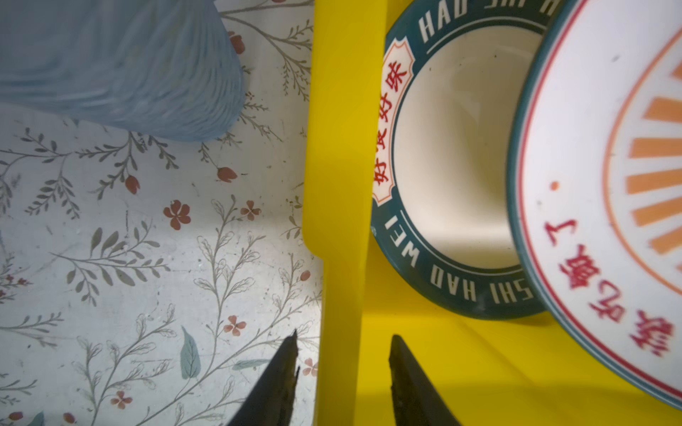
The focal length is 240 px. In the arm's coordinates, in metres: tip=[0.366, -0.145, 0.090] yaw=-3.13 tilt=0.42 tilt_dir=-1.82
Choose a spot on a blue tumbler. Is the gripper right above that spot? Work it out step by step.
Blue tumbler: at (136, 65)
Spot straight below the gripper: (339, 351)
Offset right in the image ≈ -0.058 m
Offset up in the image ≈ 0.091 m
Image right, in the arm's axes = (cos(yaw), sin(yaw)) = (cos(-3.13), sin(-3.13)) = (-1.000, -0.012)
Image up, in the arm's axes = (-sin(yaw), cos(yaw)) = (0.012, -1.000)
Move = offset right * image right + offset up * image up = -0.058 * (-1.000, -0.012) + 0.091 * (0.012, -1.000) = (0.059, -0.090) m
Target = tip + move = (0.366, -0.145) + (0.059, -0.090) = (0.425, -0.235) m
Length of the move = sqrt(0.059^2 + (-0.090)^2) = 0.108 m
Lined up (within 0.02 m)? 0.108 >= 0.02, so no
